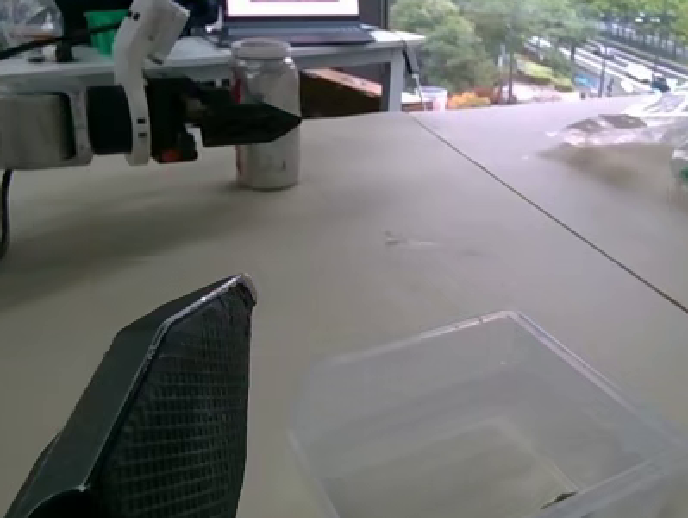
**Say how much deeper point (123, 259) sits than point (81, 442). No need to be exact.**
Depth difference is 35 centimeters.

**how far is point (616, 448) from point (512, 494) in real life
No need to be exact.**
It comes to 5 centimeters.

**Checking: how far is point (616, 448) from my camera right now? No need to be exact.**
It's roughly 26 centimeters from the lens.

